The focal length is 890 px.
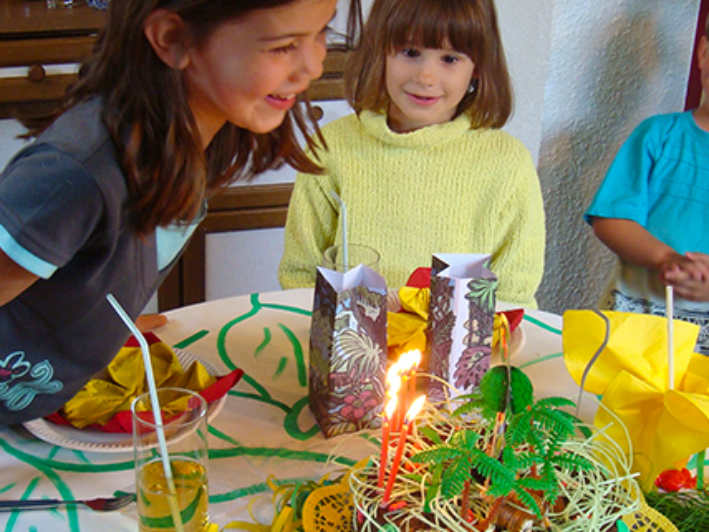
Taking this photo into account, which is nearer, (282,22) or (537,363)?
(282,22)

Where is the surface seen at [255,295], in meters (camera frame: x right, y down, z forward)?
(-0.14, 0.04, 1.28)

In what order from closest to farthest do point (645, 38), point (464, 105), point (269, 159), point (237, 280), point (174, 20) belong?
point (174, 20), point (269, 159), point (464, 105), point (645, 38), point (237, 280)

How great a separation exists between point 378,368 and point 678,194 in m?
1.02

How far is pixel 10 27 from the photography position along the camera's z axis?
1984 mm

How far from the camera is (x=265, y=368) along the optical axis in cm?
108

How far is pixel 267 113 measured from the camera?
2.91 feet

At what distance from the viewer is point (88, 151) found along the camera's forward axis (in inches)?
31.9

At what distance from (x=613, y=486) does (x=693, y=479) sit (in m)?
0.16

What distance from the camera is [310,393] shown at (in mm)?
987

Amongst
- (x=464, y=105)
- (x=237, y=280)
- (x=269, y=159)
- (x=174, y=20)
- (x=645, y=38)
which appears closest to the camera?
(x=174, y=20)

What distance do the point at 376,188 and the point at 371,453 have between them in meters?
0.75

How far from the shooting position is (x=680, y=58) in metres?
1.98

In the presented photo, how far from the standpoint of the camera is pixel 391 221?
1.59 metres

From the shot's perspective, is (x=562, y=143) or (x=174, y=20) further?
(x=562, y=143)

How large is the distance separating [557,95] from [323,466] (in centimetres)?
132

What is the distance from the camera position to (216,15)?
31.6 inches

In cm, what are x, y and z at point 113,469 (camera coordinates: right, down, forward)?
(-24, 20, 87)

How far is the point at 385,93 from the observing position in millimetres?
1550

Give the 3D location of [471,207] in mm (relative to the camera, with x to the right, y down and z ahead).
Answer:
(208, -103, 1585)

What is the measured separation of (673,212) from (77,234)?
1.25 metres

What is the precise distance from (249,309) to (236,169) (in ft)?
0.80

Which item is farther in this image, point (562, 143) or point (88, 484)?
point (562, 143)
